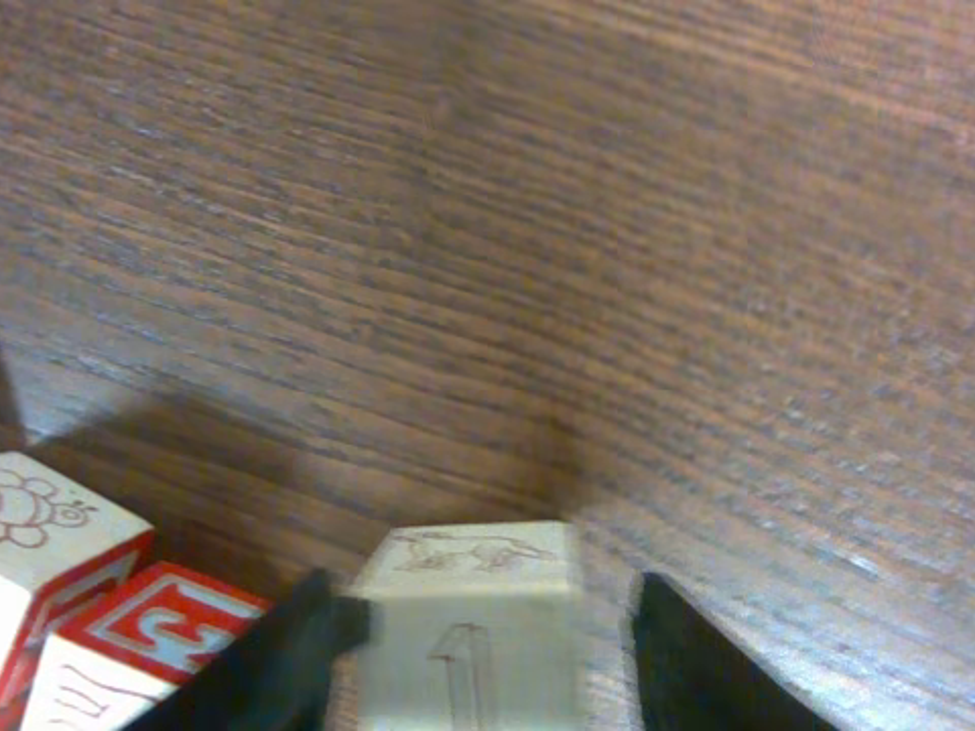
Centering the claw on the red-faced block located at x=128, y=650 means moving it 5 centimeters left and 1 centimeter down.
Measured from the camera, the red-faced block located at x=128, y=650 is 10 centimeters away.
